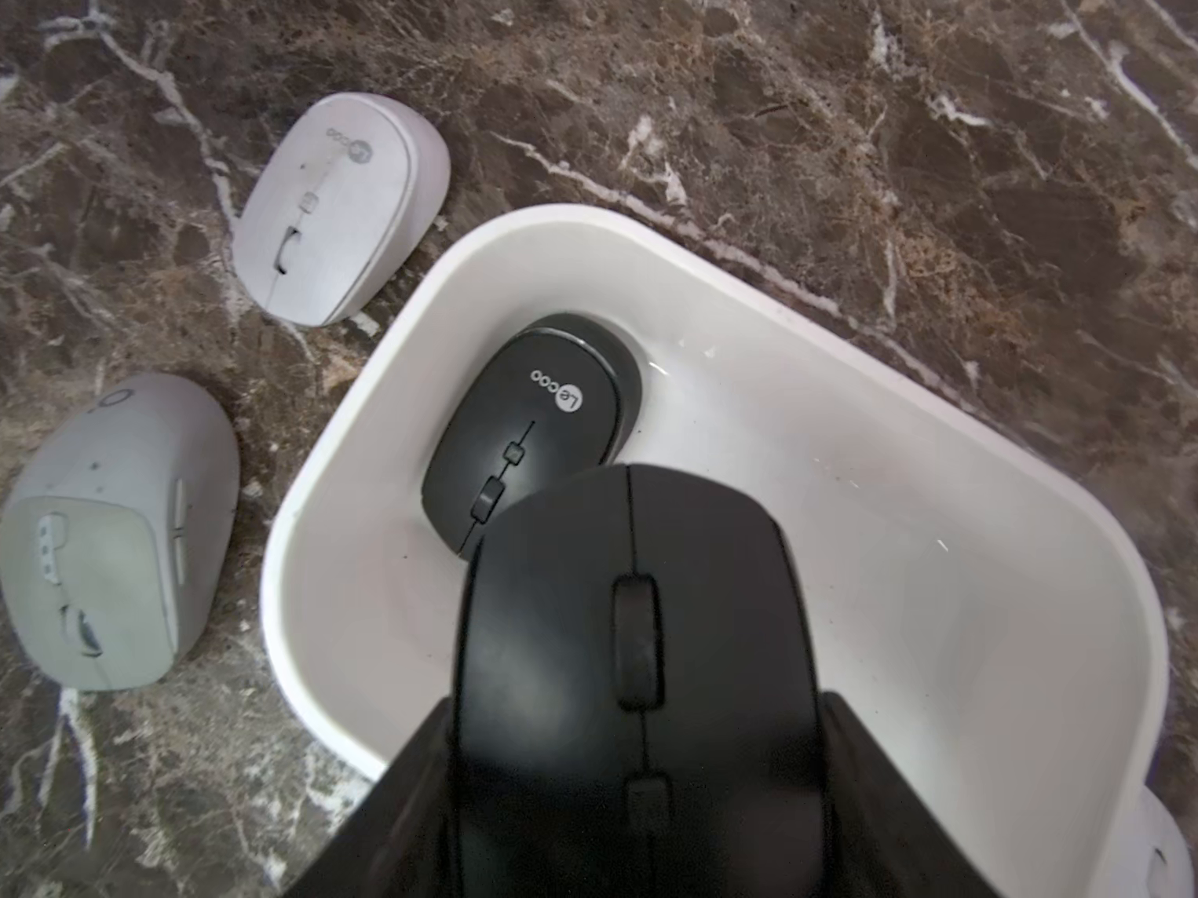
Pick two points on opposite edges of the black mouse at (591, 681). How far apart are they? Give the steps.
Real size: about 5.2 cm
Opposite edges: (454, 681), (815, 681)
Size in pixels = 815 - 454 = 361 px
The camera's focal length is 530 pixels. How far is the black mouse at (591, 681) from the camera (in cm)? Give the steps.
Distance = focal length * real size / size in pixels = 530 * 5.2 / 361 = 7.6 cm
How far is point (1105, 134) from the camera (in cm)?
25.3
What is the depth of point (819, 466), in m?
0.221
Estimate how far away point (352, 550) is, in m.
0.176
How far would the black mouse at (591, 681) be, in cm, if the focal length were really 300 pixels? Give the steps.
Distance = focal length * real size / size in pixels = 300 * 5.2 / 361 = 4.3 cm
